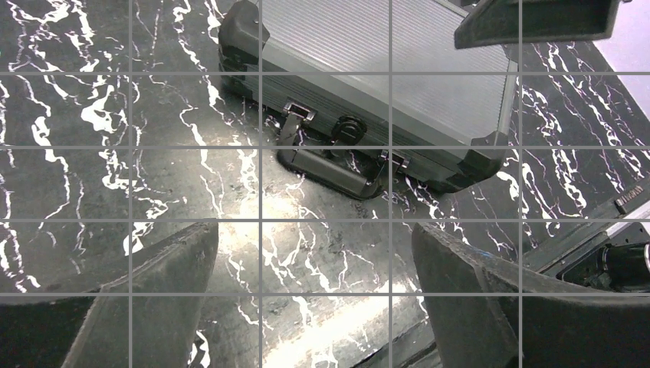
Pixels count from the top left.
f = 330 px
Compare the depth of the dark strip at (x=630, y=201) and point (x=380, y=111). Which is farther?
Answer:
The dark strip at (x=630, y=201)
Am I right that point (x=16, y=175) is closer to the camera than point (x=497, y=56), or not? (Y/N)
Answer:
Y
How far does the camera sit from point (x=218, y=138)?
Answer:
Approx. 38.3 centimeters
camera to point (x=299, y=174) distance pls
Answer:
Approx. 39.5 centimeters
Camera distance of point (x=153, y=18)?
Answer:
Approx. 40.9 centimeters
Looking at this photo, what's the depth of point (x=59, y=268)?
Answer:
Approx. 30.5 centimeters
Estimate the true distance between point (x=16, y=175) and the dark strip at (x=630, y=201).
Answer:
Approx. 82.8 centimeters
